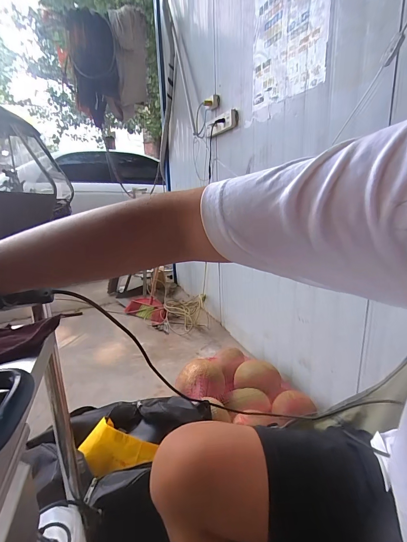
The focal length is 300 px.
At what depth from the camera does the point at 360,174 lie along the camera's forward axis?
20.2 cm

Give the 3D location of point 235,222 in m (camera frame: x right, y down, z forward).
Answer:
(0.026, -0.039, 0.241)

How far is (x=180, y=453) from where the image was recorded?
0.384m

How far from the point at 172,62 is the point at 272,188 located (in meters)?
2.208

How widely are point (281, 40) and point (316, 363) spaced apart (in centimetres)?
112.4

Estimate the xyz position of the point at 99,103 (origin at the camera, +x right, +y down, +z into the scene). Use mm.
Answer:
(-841, -1361, 2403)

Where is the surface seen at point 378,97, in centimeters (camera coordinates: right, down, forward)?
(41.3, -40.9, 69.7)

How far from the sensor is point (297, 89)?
3.207ft

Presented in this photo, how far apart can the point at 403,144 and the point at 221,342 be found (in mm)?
1597

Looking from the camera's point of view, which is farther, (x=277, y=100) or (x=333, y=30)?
(x=277, y=100)

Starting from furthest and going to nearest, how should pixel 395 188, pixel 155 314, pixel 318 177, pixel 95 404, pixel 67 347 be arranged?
pixel 155 314, pixel 67 347, pixel 95 404, pixel 318 177, pixel 395 188

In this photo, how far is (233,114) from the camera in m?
1.316

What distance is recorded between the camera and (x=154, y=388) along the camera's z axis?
4.405 feet

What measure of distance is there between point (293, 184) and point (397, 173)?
66 mm

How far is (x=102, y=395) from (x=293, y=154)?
1.279m

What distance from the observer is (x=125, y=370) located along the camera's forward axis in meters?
1.531

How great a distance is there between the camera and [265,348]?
4.393 feet

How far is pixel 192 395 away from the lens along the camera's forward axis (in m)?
1.018

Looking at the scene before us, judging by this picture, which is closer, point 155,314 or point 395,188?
point 395,188

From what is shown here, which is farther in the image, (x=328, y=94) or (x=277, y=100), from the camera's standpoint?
(x=277, y=100)

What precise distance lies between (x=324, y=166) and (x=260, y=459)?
387 millimetres

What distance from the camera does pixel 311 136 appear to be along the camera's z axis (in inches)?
37.80

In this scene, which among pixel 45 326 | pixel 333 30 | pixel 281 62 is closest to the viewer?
pixel 45 326
